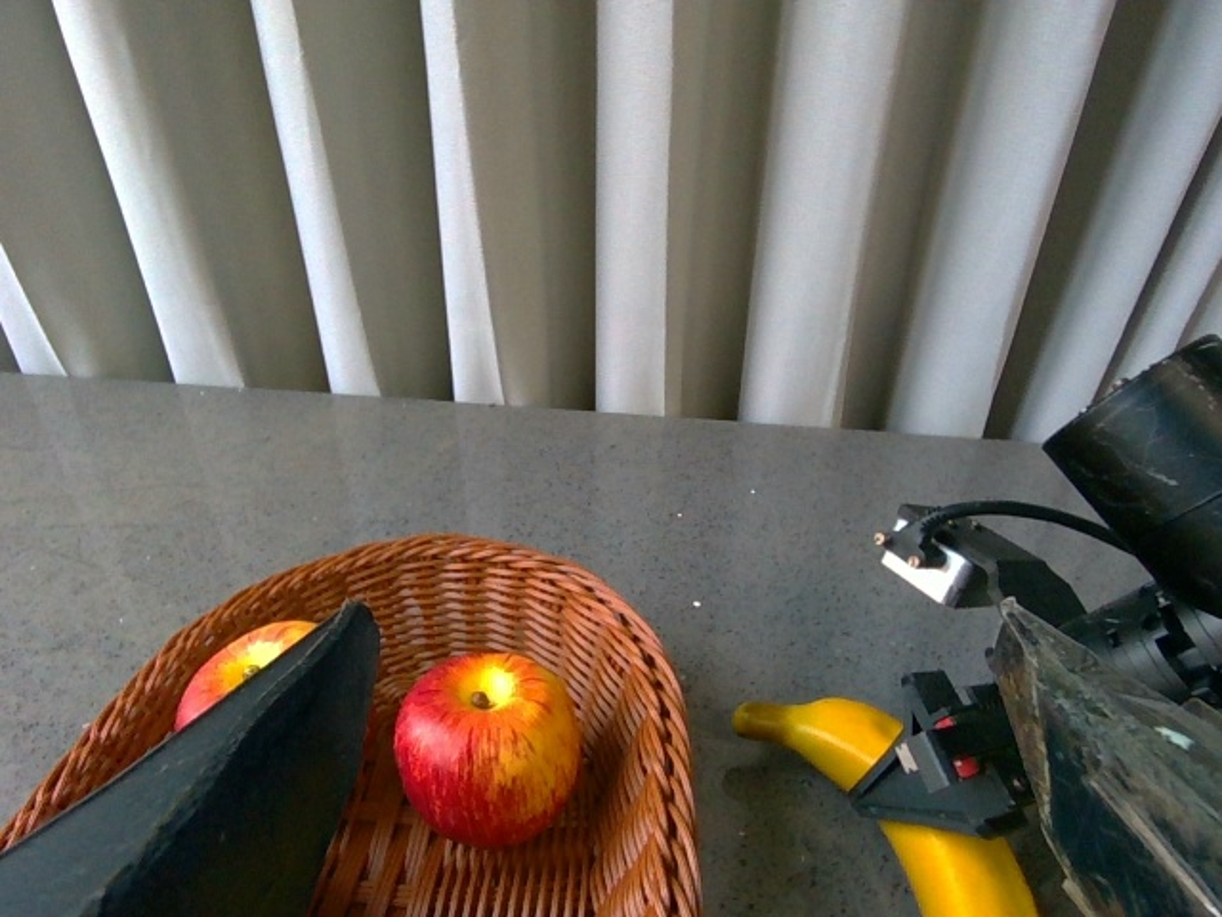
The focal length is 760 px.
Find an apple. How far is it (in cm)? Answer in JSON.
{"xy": [485, 725], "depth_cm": 28.6}
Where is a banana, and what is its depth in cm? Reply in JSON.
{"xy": [961, 877], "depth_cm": 27.7}
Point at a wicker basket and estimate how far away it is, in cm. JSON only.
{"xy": [443, 593], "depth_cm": 40.4}
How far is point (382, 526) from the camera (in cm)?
54.5
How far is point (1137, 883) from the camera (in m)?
0.075
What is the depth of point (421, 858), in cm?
31.4
